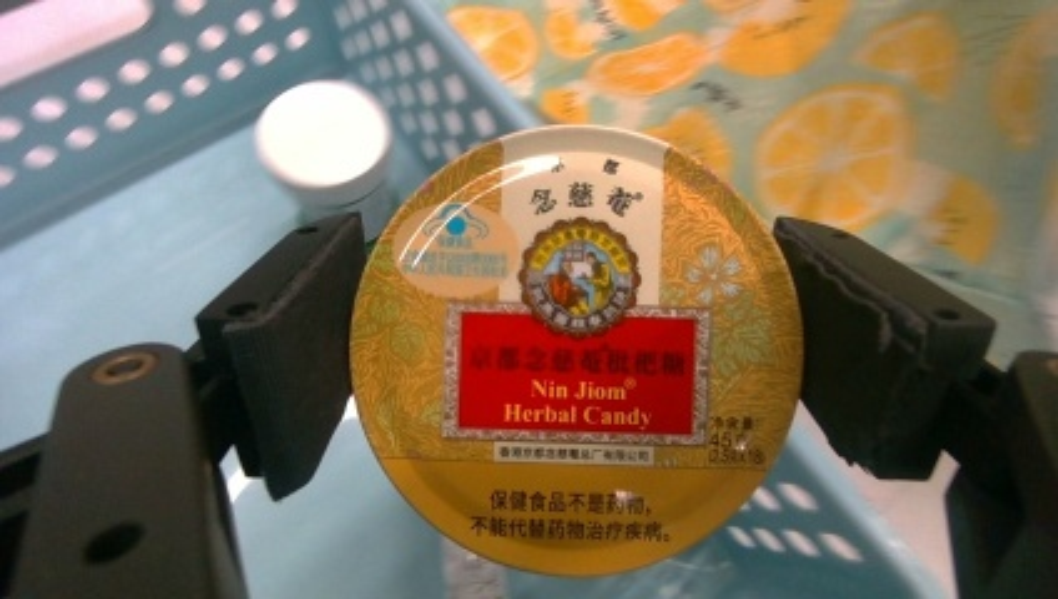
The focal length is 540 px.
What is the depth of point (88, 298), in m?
0.202
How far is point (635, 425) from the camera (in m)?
0.074
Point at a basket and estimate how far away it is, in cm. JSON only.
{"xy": [145, 205], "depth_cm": 21.5}
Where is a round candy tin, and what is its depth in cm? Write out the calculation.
Pixel: (577, 318)
Opposite edges: (353, 350), (802, 350)
Apparent size = 802 − 353 = 449 px
Actual size ≈ 6.3 cm
Depth = focal length × actual size ÷ apparent size = 540 × 6.3 ÷ 449 = 7.6 cm
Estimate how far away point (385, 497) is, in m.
0.188
